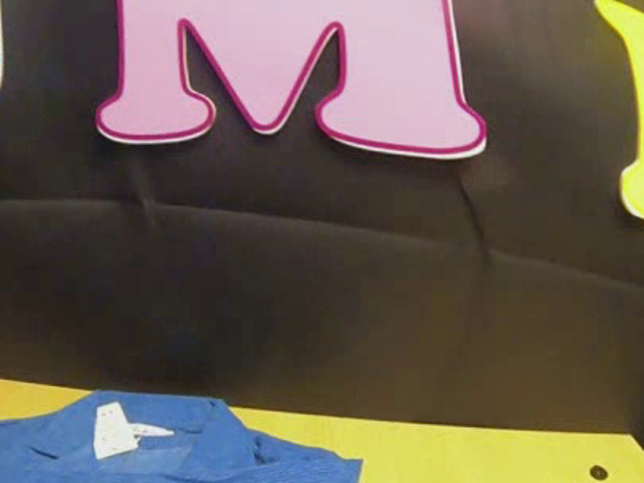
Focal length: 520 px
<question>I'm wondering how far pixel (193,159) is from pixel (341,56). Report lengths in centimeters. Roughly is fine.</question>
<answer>~18 centimeters</answer>
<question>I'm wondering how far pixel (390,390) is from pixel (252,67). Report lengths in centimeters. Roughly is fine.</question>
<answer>~40 centimeters</answer>
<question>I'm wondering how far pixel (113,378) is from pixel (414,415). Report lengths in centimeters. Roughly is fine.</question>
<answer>~36 centimeters</answer>
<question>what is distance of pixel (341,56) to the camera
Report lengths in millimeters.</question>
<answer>~440 millimeters</answer>
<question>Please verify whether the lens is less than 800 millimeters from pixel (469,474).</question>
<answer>yes</answer>
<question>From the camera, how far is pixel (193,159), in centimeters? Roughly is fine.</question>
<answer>~47 centimeters</answer>
